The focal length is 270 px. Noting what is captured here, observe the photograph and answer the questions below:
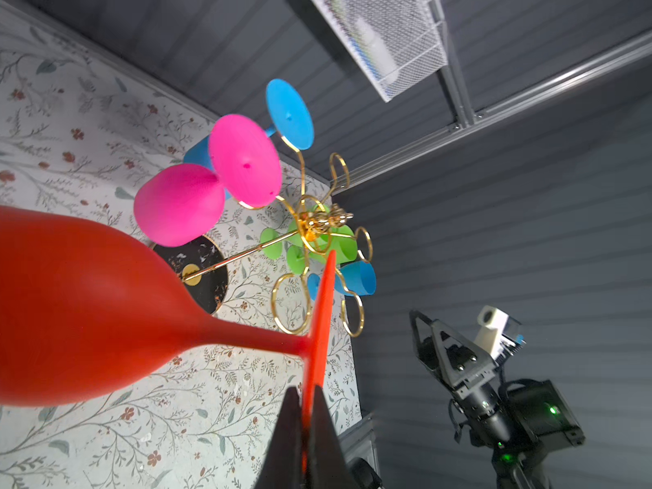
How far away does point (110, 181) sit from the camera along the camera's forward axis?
40.1cm

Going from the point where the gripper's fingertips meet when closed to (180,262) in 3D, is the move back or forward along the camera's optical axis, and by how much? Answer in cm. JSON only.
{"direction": "forward", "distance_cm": 35.3}

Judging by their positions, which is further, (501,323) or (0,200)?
(501,323)

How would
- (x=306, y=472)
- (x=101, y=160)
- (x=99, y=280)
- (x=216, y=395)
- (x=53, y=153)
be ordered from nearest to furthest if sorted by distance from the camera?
(x=306, y=472) < (x=99, y=280) < (x=53, y=153) < (x=101, y=160) < (x=216, y=395)

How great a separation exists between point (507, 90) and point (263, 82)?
2.011ft

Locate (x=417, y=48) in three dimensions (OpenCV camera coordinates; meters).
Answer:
(0.134, -0.274, 0.423)

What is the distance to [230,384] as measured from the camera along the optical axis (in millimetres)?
496

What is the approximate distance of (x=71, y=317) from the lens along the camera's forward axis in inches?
3.39

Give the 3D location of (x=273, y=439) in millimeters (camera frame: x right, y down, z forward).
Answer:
(-14, 47, 69)

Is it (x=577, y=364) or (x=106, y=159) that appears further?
(x=577, y=364)

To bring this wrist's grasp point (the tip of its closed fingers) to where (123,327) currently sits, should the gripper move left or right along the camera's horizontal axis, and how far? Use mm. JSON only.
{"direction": "left", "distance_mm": 66}

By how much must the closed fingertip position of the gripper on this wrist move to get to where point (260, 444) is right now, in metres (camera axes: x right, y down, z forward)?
(-0.119, 0.311, 0.424)

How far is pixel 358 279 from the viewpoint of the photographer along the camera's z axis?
0.663 metres

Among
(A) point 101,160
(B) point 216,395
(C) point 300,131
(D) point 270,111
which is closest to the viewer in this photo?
(D) point 270,111

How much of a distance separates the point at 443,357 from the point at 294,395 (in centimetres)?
36.8

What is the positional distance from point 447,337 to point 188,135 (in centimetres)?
58.4

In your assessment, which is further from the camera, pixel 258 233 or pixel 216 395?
pixel 258 233

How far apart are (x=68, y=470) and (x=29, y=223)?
1.241 ft

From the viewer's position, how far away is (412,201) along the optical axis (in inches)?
35.12

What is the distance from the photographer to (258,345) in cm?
10.4

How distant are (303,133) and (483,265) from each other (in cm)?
64.0

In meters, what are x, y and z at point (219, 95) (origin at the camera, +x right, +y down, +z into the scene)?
(-0.242, -0.314, 0.599)

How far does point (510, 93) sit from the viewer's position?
0.751 metres

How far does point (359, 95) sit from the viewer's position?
671 millimetres

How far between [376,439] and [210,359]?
0.631m

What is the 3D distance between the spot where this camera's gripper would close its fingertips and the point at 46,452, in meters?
0.404

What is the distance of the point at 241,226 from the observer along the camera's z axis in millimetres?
604
